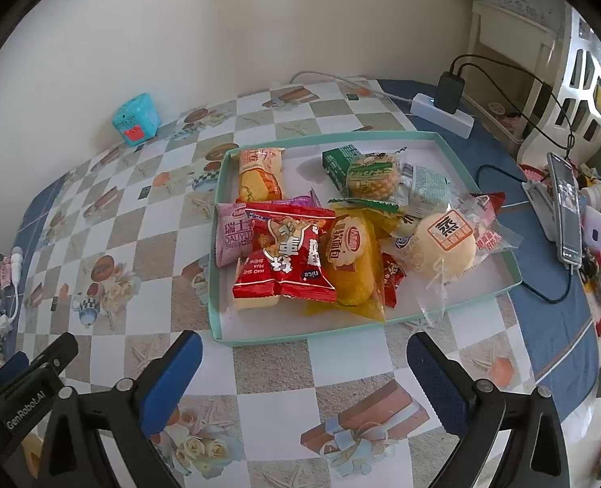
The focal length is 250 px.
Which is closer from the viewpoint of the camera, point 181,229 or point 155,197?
point 181,229

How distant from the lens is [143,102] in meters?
0.354

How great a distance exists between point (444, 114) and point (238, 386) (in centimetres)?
47.7

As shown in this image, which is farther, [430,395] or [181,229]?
[181,229]

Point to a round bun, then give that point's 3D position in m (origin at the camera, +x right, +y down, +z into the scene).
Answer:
(444, 241), at (0.101, -0.003, 0.152)

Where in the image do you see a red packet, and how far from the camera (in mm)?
(284, 254), 164 mm

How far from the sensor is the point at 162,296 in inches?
8.98

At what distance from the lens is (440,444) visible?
0.418 ft

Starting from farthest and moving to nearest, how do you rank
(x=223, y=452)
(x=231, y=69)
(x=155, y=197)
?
1. (x=231, y=69)
2. (x=155, y=197)
3. (x=223, y=452)

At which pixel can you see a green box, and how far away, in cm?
[338, 164], 26.2 cm

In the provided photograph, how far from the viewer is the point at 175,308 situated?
8.67 inches

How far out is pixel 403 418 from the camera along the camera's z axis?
5.82 inches

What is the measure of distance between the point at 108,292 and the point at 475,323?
0.413 m

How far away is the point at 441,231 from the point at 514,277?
12.4 cm

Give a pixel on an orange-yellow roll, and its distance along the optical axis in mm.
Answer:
(257, 173), 246 mm

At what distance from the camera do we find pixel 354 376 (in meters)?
0.176

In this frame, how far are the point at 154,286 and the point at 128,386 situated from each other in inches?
8.03

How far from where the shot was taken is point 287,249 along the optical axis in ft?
0.537

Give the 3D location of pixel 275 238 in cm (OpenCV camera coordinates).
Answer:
(-1.8, -0.4, 17.7)

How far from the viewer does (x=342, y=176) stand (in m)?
0.252

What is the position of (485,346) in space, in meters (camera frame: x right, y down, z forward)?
(0.176, 0.093, 0.170)

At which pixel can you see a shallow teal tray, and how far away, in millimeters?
(257,340), 184 millimeters

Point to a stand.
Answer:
[541,210]
